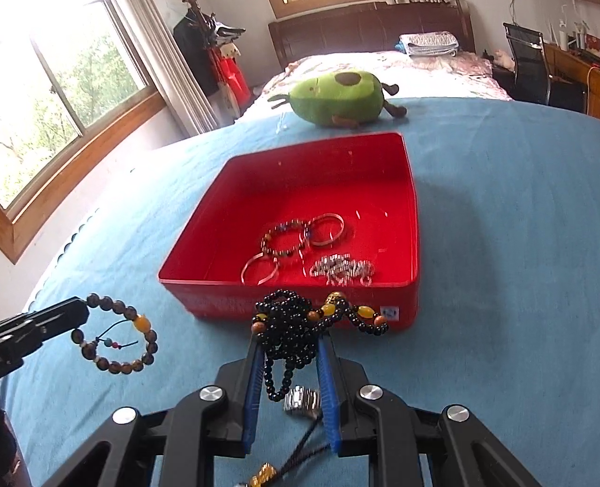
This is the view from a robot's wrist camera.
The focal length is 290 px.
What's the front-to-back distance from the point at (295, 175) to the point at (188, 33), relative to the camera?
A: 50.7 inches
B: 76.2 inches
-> A
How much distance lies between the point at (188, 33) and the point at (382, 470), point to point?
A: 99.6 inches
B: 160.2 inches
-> A
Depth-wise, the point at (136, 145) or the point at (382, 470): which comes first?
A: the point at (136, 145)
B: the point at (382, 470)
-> B
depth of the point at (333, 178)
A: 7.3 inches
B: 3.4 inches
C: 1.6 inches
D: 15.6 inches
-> D
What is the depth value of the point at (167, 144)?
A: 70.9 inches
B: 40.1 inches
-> A
